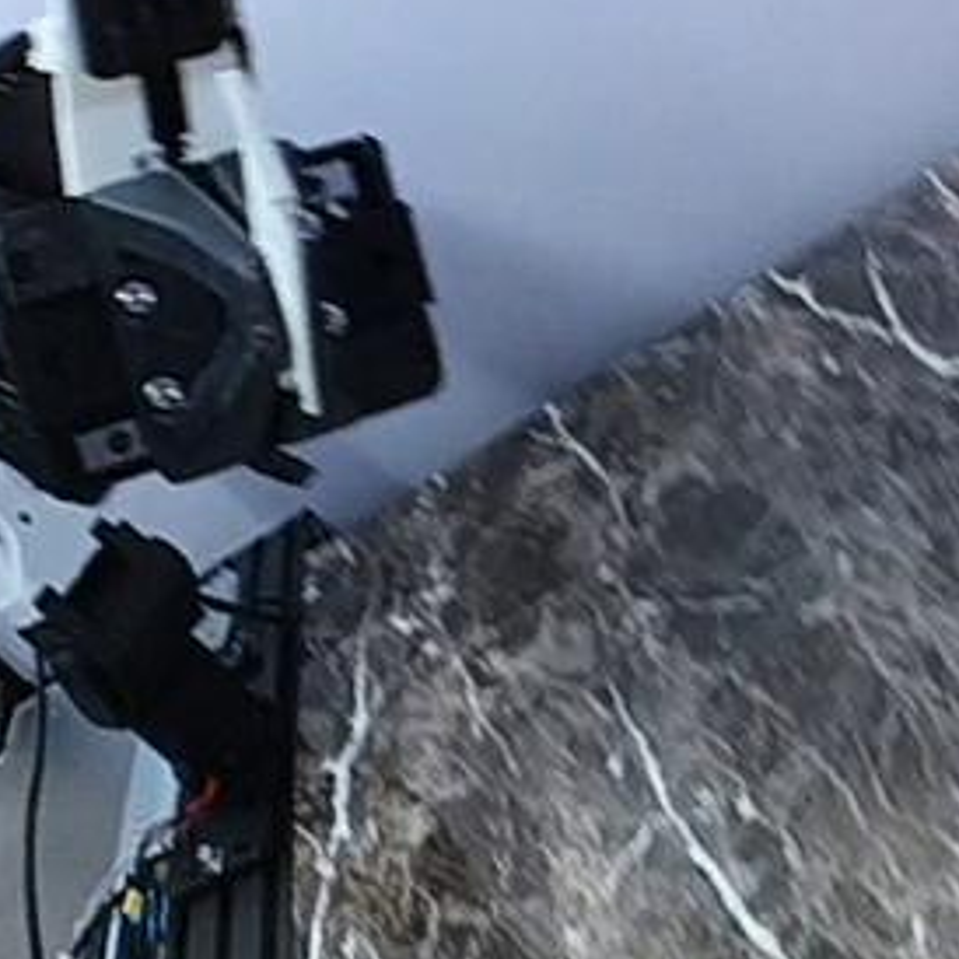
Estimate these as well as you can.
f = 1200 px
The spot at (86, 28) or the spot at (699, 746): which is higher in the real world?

The spot at (86, 28)

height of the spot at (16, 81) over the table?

0.346 metres

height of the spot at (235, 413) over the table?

0.267 metres

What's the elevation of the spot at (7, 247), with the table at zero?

0.318 metres

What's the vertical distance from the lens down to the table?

0.344 metres

